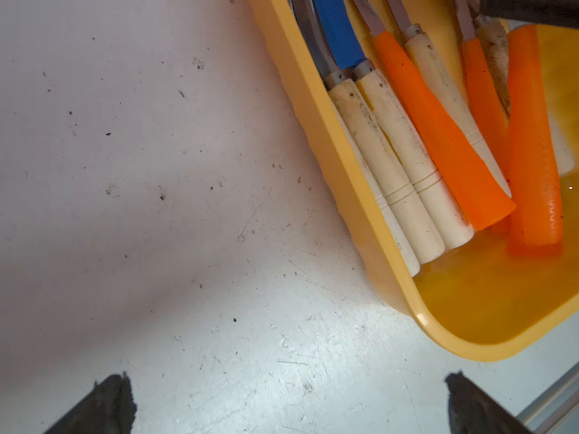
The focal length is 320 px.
[request] Give me the range from the camera to point (x=495, y=35).
[reply] 0.256 meters.
[request] Give me the range from the camera to point (x=67, y=266).
[reply] 0.182 meters.
[request] Give me the range from the camera to point (x=501, y=378).
[reply] 0.246 meters.
[request] Give me the range from the camera to point (x=442, y=266).
[reply] 0.238 meters.
[request] Give me the range from the camera to point (x=59, y=328).
[reply] 0.178 meters.
[request] Give me the range from the camera to point (x=45, y=301).
[reply] 0.178 meters.
